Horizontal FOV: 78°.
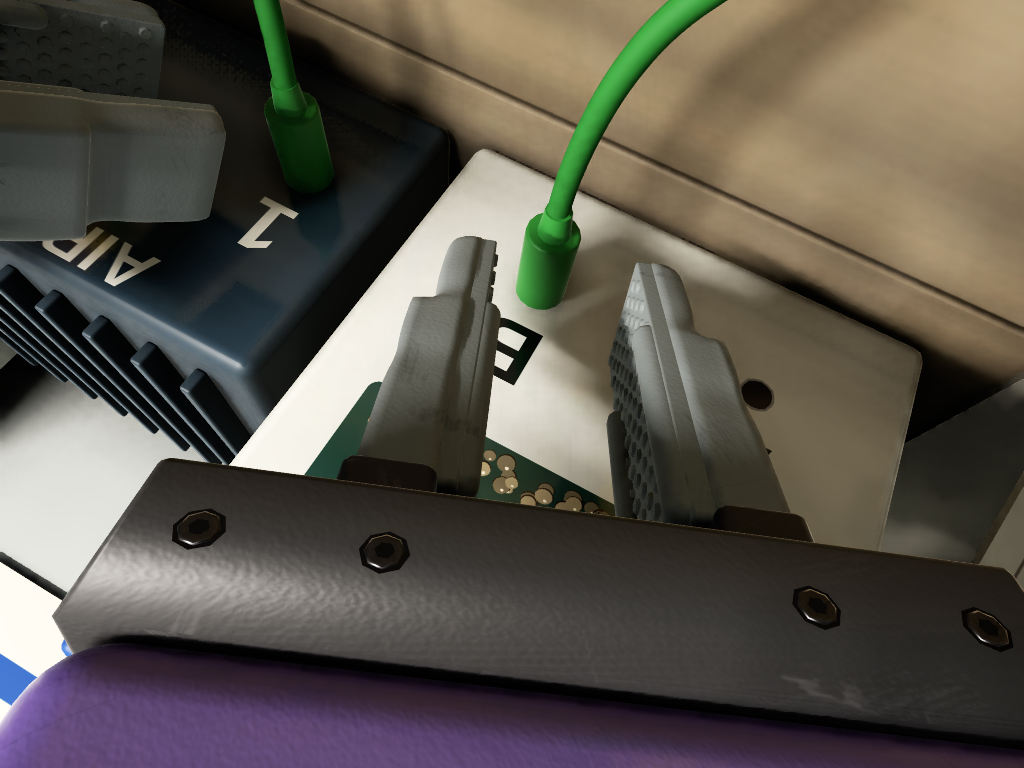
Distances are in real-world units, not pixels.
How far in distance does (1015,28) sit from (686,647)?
143 millimetres

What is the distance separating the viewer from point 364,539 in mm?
62

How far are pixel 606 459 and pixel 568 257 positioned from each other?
5.4 centimetres

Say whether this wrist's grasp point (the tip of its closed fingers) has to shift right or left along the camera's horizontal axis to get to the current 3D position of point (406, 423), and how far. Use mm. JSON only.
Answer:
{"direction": "left", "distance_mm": 26}

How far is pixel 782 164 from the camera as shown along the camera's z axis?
172mm

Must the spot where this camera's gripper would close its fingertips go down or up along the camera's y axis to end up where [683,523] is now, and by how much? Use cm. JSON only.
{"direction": "down", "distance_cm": 3.8}

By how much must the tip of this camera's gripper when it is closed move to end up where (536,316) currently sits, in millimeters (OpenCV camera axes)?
(-3, 0, 35)

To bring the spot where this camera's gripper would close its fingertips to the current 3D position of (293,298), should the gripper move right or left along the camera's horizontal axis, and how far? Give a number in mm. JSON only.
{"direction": "left", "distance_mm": 73}

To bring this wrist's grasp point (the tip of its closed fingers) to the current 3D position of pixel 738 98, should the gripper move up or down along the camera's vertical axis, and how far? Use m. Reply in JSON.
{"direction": "up", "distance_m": 0.054}

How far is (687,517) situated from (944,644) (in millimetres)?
31

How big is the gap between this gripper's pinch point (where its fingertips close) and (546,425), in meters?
0.036

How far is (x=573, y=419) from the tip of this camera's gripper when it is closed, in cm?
3.6

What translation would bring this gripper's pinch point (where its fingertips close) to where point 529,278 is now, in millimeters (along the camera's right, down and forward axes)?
(-6, -10, 25)

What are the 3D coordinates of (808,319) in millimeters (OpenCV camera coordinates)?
(92, -20, 197)

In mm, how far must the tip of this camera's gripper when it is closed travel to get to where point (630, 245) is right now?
62

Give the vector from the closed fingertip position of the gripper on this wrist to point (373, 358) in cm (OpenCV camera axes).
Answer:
(-4.9, 1.2, 2.3)

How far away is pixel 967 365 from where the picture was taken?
196 mm

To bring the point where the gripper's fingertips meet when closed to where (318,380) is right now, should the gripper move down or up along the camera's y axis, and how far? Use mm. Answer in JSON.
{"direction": "down", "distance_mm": 19}

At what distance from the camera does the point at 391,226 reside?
0.208 meters

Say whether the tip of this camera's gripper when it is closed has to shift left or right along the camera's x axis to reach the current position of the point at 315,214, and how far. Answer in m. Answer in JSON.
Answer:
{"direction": "left", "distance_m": 0.071}
